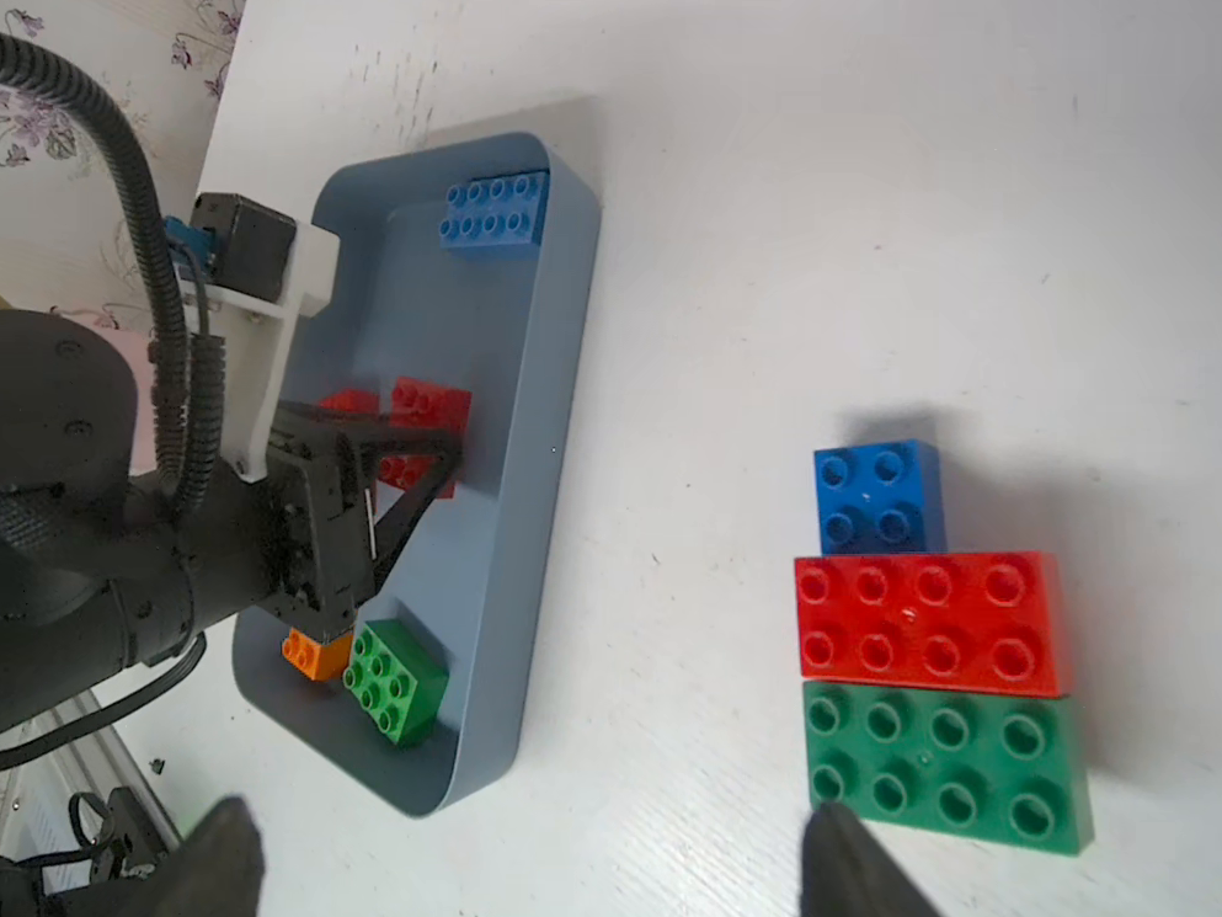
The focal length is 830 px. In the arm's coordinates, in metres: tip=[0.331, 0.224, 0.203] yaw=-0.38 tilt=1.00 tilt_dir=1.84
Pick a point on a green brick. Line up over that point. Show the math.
Green brick: at (951, 763)
Where the gripper would land: (950, 731)
Offset right in the picture: about -0.002 m
Offset up in the picture: about -0.007 m
Picture right, in the arm's axes = (cos(yaw), sin(yaw)) = (cos(-0.38), sin(-0.38)) = (0.929, -0.371)
Picture up, in the arm's axes = (-sin(yaw), cos(yaw)) = (0.371, 0.929)
Move = offset right * picture right + offset up * picture up = -0.002 * (0.929, -0.371) + (-0.007) * (0.371, 0.929) = (-0.004, -0.006) m
New position = tip + move = (0.331, 0.224) + (-0.004, -0.006) = (0.327, 0.218) m
Length of the move = sqrt((-0.004)^2 + (-0.006)^2) = 0.007 m
Lined up before the move (within 0.02 m)? 0.007 < 0.02, so yes
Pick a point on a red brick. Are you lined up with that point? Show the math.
Red brick: at (927, 622)
Where the gripper would land: (950, 731)
Offset right in the picture: about -0.004 m
Offset up in the picture: about 0.024 m
Picture right, in the arm's axes = (cos(yaw), sin(yaw)) = (cos(-0.38), sin(-0.38)) = (0.929, -0.371)
Picture up, in the arm's axes = (-sin(yaw), cos(yaw)) = (0.371, 0.929)
Move = offset right * picture right + offset up * picture up = -0.004 * (0.929, -0.371) + 0.024 * (0.371, 0.929) = (0.005, 0.024) m
New position = tip + move = (0.331, 0.224) + (0.005, 0.024) = (0.336, 0.248) m
Length of the move = sqrt(0.005^2 + 0.024^2) = 0.025 m
Lined up (within 0.02 m)? 0.025 >= 0.02, so no
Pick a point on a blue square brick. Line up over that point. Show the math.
Blue square brick: at (878, 492)
Where the gripper would land: (950, 731)
Offset right in the picture: about -0.019 m
Offset up in the picture: about 0.059 m
Picture right, in the arm's axes = (cos(yaw), sin(yaw)) = (cos(-0.38), sin(-0.38)) = (0.929, -0.371)
Picture up, in the arm's axes = (-sin(yaw), cos(yaw)) = (0.371, 0.929)
Move = offset right * picture right + offset up * picture up = -0.019 * (0.929, -0.371) + 0.059 * (0.371, 0.929) = (0.004, 0.062) m
New position = tip + move = (0.331, 0.224) + (0.004, 0.062) = (0.335, 0.286) m
Length of the move = sqrt(0.004^2 + 0.062^2) = 0.062 m
Lined up before the move (within 0.02 m)? 0.062 >= 0.02, so no
